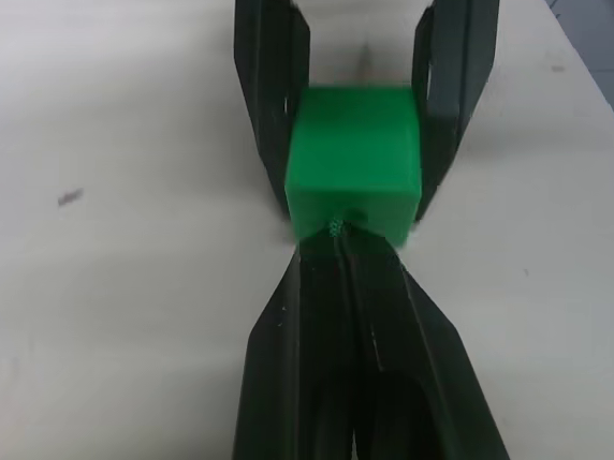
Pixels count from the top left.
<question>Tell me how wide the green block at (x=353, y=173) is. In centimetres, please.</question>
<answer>I'd estimate 2.7 centimetres.</answer>
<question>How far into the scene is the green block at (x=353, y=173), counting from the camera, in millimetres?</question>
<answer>It's 87 millimetres away.</answer>
